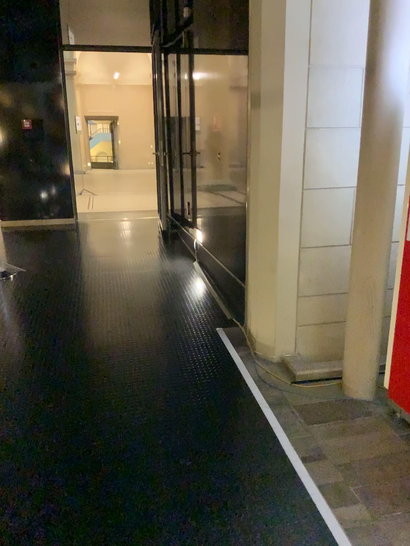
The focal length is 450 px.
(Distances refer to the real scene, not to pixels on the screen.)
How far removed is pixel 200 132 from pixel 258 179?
1.33 meters

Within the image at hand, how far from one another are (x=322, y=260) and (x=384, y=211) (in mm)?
800

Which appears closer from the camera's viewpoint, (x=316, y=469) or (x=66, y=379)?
(x=316, y=469)

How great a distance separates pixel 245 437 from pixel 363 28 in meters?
2.59

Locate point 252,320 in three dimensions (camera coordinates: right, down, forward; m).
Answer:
(0.36, 0.40, 3.41)

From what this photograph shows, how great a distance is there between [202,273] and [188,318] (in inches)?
41.2

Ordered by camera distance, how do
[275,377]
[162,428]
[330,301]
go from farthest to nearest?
[330,301] → [275,377] → [162,428]

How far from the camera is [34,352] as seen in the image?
10.4 feet

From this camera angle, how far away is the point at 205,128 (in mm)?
4133

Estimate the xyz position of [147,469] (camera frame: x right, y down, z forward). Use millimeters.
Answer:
(-267, 953, 2133)

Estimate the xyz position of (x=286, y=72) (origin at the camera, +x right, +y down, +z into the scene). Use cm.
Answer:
(51, -121, 283)

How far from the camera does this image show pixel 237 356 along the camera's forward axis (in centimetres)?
315

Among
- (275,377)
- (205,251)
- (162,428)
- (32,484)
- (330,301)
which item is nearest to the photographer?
(32,484)

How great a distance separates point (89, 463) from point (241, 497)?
2.43 ft

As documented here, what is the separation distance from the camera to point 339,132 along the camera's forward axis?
301cm

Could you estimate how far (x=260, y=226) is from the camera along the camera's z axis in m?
3.12

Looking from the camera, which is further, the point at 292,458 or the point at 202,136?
the point at 202,136

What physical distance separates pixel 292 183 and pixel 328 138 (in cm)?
38

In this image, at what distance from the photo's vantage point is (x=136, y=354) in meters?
3.15

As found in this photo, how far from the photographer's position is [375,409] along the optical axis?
274 centimetres

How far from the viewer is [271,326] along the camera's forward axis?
3.26 metres

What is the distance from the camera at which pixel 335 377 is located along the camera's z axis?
308cm

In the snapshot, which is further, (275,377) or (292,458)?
(275,377)
